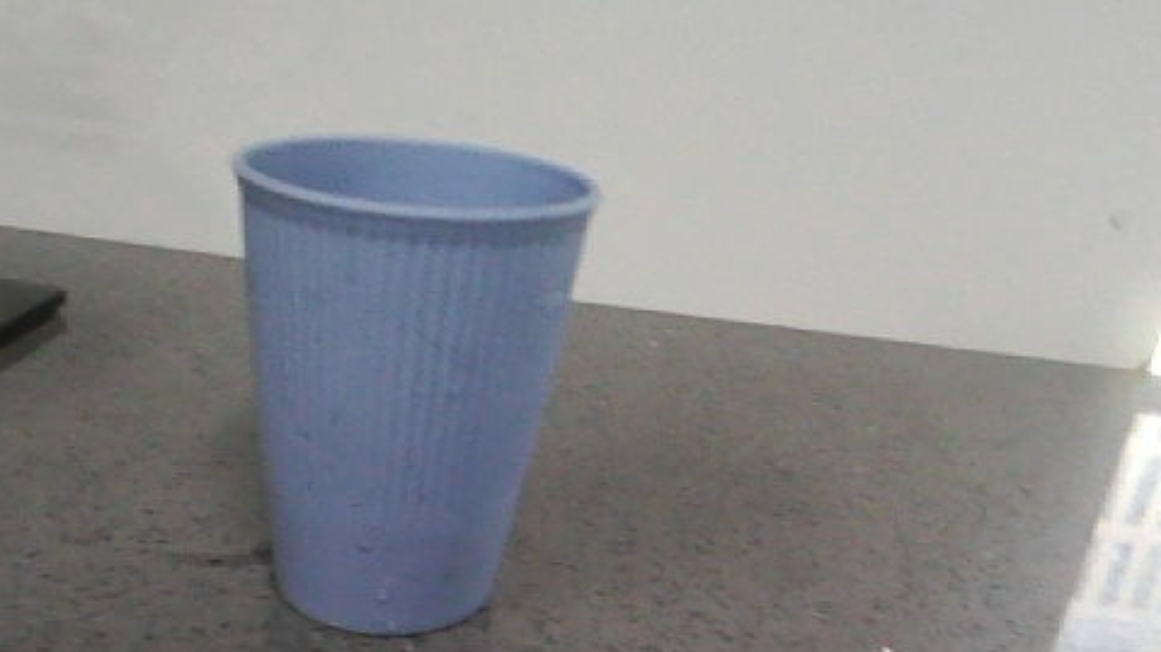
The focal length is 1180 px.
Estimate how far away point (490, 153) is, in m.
0.302
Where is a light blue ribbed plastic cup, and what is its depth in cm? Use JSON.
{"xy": [413, 265], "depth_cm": 23.7}
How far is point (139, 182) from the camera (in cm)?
56.4
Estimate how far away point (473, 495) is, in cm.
27.1
